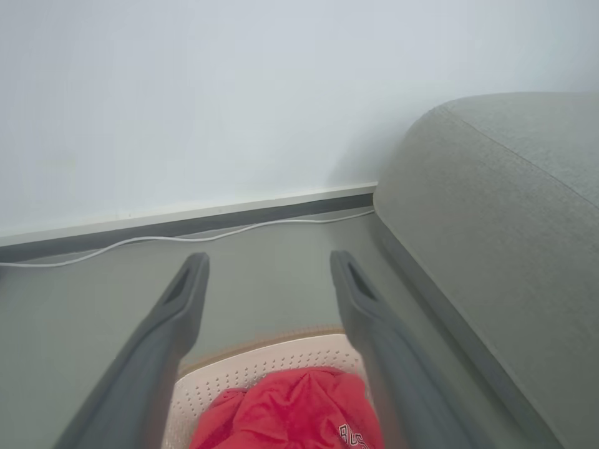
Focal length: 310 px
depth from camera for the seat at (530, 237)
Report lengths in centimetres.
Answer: 38.2 cm.
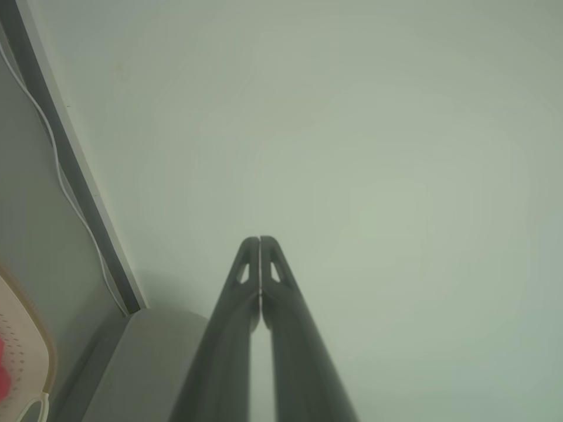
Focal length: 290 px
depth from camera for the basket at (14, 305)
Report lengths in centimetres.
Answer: 36.8 cm.
